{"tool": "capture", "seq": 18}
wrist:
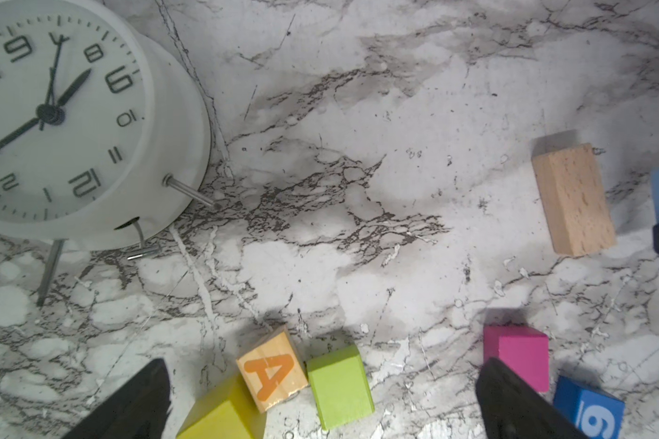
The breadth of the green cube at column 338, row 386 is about 1.2 inches.
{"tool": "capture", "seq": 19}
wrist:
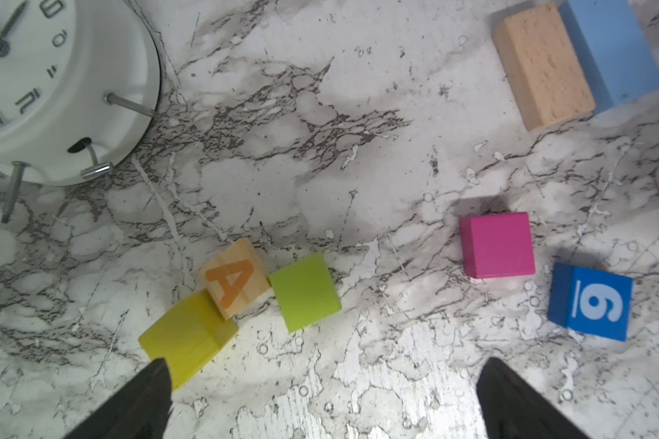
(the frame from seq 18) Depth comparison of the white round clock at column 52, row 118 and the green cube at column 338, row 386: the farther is the green cube.
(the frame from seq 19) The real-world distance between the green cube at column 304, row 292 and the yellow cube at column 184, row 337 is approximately 2.4 inches.
